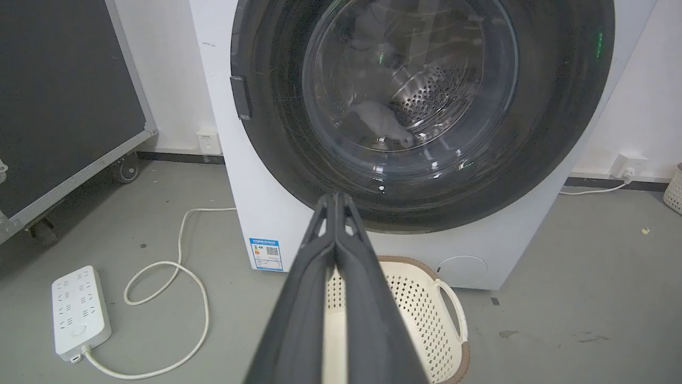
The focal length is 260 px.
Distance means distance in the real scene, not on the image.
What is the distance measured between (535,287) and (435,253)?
338 mm

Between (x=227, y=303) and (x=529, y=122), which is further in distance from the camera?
(x=227, y=303)

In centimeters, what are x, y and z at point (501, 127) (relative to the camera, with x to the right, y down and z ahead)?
(25.1, -9.1, 39.8)

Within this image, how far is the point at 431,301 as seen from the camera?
51.3 cm

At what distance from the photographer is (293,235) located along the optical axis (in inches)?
22.71

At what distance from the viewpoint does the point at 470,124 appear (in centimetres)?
43.8

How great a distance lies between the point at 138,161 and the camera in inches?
42.91

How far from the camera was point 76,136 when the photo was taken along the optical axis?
76.1 cm

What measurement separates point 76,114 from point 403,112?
3.175 ft

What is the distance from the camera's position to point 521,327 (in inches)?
22.72

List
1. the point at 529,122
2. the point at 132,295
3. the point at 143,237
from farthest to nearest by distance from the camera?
the point at 143,237 → the point at 132,295 → the point at 529,122

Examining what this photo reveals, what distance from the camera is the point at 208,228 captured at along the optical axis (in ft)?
2.723

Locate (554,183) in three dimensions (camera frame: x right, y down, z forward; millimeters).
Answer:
(375, -5, 440)

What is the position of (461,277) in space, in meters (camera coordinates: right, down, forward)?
(0.285, 0.212, 0.602)

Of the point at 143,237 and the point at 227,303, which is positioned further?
the point at 143,237

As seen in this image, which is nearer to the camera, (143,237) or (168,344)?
(168,344)

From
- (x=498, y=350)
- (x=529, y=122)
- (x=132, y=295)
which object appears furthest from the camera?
(x=132, y=295)

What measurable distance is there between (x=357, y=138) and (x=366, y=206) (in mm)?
124

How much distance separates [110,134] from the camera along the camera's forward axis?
882 mm

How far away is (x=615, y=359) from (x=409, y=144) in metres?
0.642

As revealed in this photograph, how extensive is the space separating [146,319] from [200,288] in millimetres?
125

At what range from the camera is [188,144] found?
1134 millimetres

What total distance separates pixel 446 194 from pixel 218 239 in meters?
0.666
